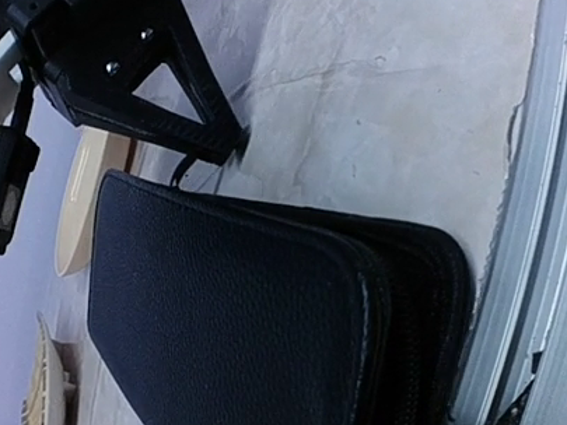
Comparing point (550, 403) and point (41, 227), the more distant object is point (41, 227).
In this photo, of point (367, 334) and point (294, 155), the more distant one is point (294, 155).
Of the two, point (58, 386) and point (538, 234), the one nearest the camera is point (538, 234).
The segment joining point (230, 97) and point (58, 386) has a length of 30.3 centimeters.
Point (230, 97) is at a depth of 25.8 centimeters.
